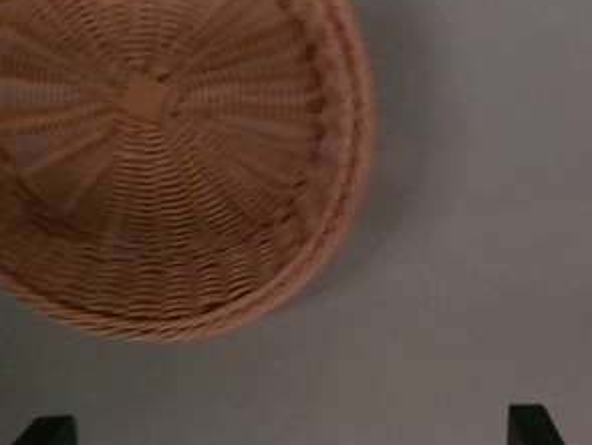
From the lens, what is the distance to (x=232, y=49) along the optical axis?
0.483 meters

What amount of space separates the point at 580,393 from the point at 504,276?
104mm

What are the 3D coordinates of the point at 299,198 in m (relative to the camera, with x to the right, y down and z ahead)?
(0.003, -0.016, 0.502)

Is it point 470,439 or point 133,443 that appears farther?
point 133,443

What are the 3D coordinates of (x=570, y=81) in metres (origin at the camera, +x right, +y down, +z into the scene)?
(0.171, -0.088, 0.464)

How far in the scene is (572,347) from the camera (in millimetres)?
526

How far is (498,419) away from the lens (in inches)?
21.91

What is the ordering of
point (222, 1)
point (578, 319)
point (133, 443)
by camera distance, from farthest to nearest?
point (133, 443) → point (578, 319) → point (222, 1)

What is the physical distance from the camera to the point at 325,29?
43.3 cm

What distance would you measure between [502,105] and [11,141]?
32.0 cm

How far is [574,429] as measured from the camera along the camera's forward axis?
0.548 metres

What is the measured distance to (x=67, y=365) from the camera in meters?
0.607

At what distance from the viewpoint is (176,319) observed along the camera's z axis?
0.514m

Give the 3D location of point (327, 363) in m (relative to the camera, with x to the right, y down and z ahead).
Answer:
(0.024, 0.098, 0.566)

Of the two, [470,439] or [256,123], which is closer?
[256,123]

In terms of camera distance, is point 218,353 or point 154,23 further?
point 218,353

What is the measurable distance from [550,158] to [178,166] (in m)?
0.241

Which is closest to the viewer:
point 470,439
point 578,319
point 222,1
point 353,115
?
point 353,115

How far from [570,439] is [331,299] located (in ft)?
0.654

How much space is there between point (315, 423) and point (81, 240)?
0.209 metres

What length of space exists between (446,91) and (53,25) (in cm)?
25.0

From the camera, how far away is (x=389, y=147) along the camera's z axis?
50.2 cm

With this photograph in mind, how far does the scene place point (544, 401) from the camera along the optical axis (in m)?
0.548
